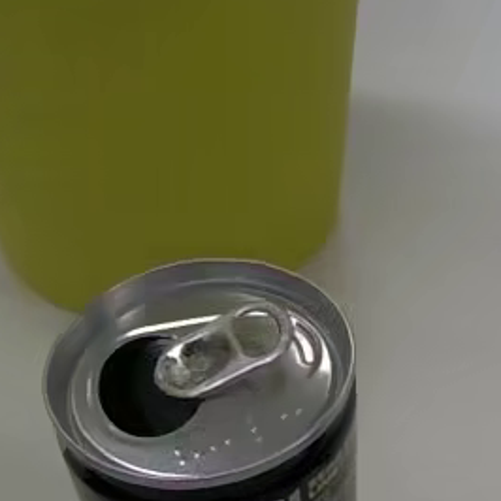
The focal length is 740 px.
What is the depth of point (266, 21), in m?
0.222
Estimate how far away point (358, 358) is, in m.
0.267
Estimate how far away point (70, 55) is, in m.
0.214
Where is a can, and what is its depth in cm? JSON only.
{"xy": [215, 484], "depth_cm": 10.8}
